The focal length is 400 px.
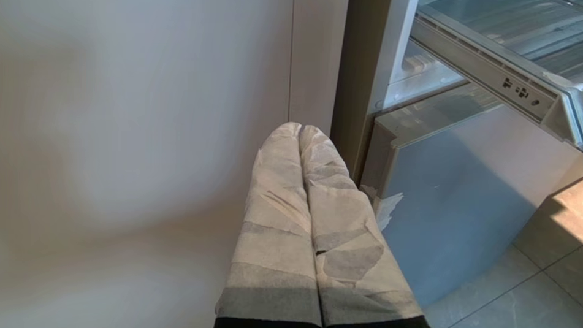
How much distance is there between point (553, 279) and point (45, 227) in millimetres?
1426

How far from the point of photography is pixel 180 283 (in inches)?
24.33

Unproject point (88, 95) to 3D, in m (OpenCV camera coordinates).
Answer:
(-0.178, -0.060, 0.338)

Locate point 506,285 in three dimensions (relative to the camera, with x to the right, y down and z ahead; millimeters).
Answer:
(648, 369, 1282)

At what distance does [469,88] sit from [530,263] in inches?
39.59

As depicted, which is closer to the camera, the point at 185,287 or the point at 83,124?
the point at 83,124

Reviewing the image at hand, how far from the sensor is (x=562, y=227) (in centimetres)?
145.6

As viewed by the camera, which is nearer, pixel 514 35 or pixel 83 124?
pixel 83 124

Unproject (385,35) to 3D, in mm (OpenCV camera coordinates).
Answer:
(103, -145, 458)

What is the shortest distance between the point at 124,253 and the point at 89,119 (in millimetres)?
216

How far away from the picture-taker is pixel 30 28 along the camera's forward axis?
0.281 m

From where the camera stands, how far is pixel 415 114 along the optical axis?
21.38 inches

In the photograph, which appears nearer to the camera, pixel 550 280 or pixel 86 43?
pixel 86 43

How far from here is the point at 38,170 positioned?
1.180 ft

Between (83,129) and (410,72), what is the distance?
1.297ft

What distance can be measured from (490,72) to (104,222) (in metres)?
0.459

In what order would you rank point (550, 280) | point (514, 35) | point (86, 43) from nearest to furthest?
point (86, 43), point (514, 35), point (550, 280)

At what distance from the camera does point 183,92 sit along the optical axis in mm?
387

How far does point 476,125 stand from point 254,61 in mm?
332

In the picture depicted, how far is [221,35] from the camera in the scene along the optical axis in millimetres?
366

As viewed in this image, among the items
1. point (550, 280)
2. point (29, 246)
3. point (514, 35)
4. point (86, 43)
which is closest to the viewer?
point (86, 43)

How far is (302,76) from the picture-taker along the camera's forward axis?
1.506 ft

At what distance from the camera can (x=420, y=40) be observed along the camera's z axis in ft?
1.695
